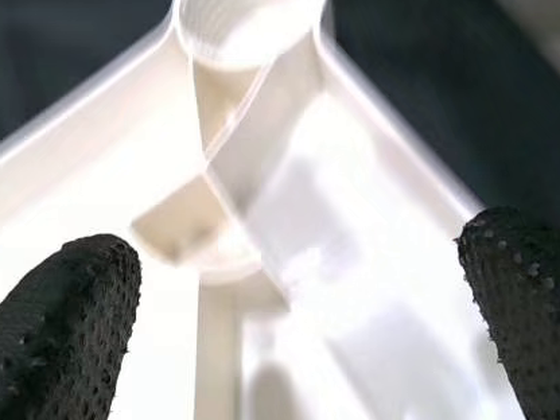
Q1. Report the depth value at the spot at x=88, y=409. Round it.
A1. 7 centimetres

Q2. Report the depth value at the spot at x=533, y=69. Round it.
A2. 17 centimetres

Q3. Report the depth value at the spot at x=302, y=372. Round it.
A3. 15 centimetres

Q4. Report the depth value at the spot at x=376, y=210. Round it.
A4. 16 centimetres

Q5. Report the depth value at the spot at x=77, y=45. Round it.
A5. 23 centimetres

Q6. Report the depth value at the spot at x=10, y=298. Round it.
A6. 7 centimetres

